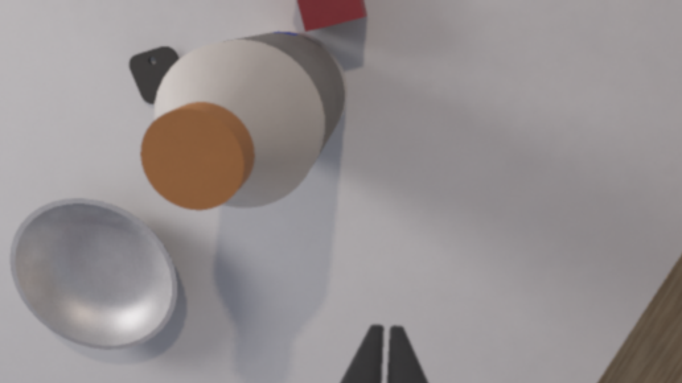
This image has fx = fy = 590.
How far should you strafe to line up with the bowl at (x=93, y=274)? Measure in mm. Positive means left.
180
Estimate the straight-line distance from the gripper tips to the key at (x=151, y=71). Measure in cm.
25.4
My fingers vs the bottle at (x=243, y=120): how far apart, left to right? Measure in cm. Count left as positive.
4.5
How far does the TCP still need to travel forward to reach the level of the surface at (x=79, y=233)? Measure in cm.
21.9
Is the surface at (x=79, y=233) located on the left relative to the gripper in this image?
yes
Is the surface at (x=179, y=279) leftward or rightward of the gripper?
left
